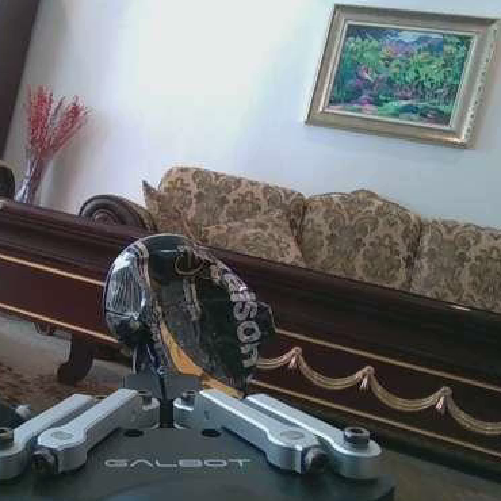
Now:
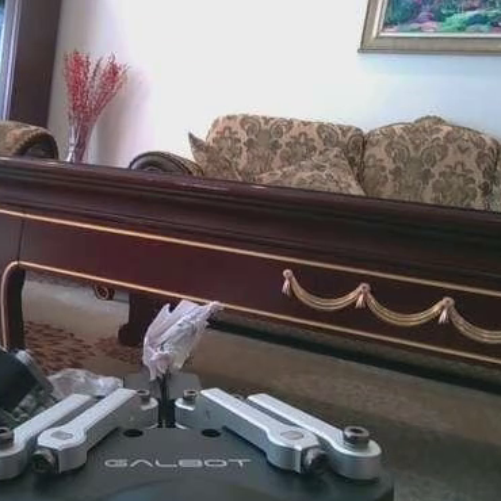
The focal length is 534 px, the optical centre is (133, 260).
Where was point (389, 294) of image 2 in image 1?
[318, 359]
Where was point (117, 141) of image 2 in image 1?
[72, 177]
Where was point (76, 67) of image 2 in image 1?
[39, 102]
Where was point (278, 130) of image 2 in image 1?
[227, 187]
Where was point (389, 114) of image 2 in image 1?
[327, 182]
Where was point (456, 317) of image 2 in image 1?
[376, 385]
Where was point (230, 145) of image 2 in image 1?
[181, 196]
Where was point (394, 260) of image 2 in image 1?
[325, 328]
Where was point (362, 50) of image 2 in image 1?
[308, 122]
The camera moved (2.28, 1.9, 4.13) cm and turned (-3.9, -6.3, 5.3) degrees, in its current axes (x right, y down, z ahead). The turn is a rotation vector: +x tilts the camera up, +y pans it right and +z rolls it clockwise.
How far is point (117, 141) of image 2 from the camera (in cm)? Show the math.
In image 1: (72, 177)
Lens distortion: small
Corrected for the turn = (72, 177) rotated by (3.9, 6.3, -5.3) degrees = (121, 143)
Disparity in x = 121 - 117 = 4 px, too small to triangulate
Estimated depth: about 322.6 cm
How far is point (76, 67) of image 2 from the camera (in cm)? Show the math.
In image 1: (39, 102)
Lens distortion: small
Corrected for the turn = (39, 102) rotated by (3.9, 6.3, -5.3) degrees = (81, 71)
Disparity in x = 81 - 76 = 5 px, too small to triangulate
Estimated depth: about 301.7 cm
